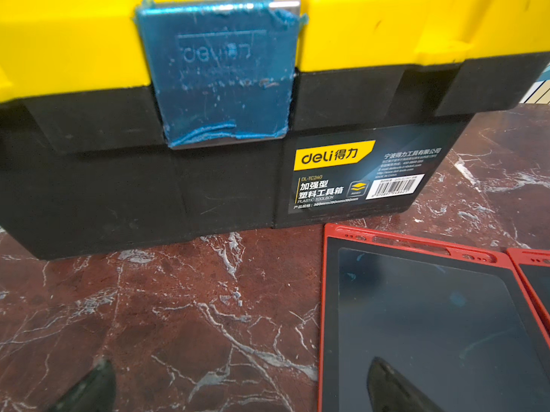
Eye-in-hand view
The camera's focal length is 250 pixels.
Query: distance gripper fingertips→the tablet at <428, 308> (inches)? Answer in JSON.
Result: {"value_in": 6.2}
